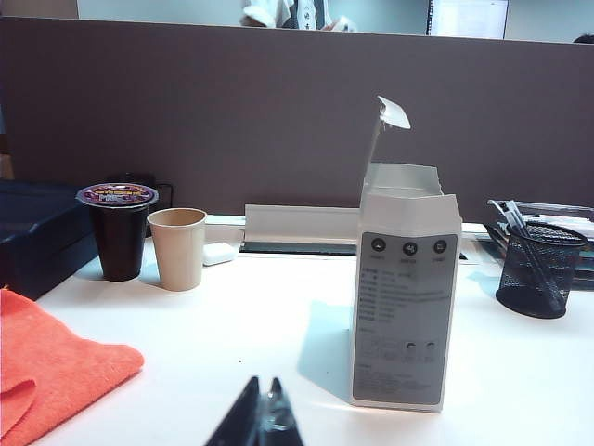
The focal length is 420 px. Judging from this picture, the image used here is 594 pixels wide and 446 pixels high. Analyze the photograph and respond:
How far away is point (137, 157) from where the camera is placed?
0.745 metres

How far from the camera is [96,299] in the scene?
1.697 feet

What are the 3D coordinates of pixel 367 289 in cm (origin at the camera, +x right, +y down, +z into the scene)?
(4.8, 5.0, 32.6)

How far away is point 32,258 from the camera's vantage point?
1.622 ft

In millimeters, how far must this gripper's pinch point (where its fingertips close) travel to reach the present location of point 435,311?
256

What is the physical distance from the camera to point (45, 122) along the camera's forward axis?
0.720 metres

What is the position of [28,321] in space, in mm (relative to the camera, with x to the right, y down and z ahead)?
(-295, 104, 451)

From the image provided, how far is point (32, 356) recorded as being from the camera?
1.311 ft

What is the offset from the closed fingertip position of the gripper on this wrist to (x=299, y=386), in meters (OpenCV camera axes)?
(0.004, 0.110, 0.291)

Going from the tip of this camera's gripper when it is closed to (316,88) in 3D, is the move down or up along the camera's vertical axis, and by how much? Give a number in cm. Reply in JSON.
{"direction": "up", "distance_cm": 26.7}

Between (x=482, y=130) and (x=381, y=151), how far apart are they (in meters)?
0.177

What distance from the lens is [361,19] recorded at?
12.961 ft

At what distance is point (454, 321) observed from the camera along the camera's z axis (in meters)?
0.504

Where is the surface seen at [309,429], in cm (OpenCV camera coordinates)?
(0.4, 16.4, 33.8)

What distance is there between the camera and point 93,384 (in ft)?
1.191

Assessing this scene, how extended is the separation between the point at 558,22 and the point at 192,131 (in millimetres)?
4270

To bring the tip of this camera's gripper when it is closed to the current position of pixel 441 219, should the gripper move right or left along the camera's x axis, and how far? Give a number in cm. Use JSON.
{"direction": "right", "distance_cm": 10.7}

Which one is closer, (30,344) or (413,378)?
(413,378)

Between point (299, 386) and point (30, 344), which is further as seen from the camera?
point (30, 344)

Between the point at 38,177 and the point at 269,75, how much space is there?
1.470 ft

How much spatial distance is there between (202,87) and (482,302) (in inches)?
21.41

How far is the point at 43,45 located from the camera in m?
0.679

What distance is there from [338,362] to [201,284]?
0.233 m

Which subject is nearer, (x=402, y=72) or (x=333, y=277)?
(x=333, y=277)

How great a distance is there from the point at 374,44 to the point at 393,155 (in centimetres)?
18.8

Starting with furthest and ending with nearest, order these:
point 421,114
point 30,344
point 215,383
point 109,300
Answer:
point 421,114 > point 109,300 > point 30,344 > point 215,383

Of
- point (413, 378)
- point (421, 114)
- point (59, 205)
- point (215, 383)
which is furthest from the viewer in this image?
point (421, 114)
